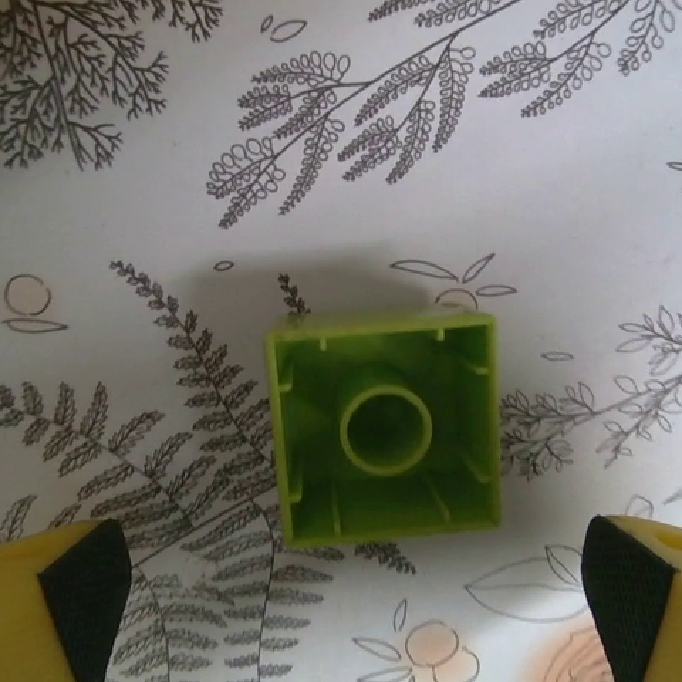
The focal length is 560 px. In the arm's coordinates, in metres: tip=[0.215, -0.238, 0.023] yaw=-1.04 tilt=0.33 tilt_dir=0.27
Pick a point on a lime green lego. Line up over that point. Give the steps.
Lime green lego: pixel (382, 426)
Where the gripper would land: (355, 544)
Error right in the image ≈ 0.006 m
Error up in the image ≈ 0.020 m
Image right, in the arm's axes = (cos(yaw), sin(yaw)) = (cos(-1.04), sin(-1.04)) = (0.506, -0.862)
Image up, in the arm's axes = (-sin(yaw), cos(yaw)) = (0.862, 0.506)
Move = error right × image right + error up × image up = 0.006 × (0.506, -0.862) + 0.020 × (0.862, 0.506) = (0.020, 0.005) m
Target = tip + move = (0.215, -0.238) + (0.020, 0.005) = (0.235, -0.233) m
Distance to move = √(0.020² + 0.005²) = 0.021 m
Lined up before the move (within 0.02 m)? 0.021 ≥ 0.02, so no
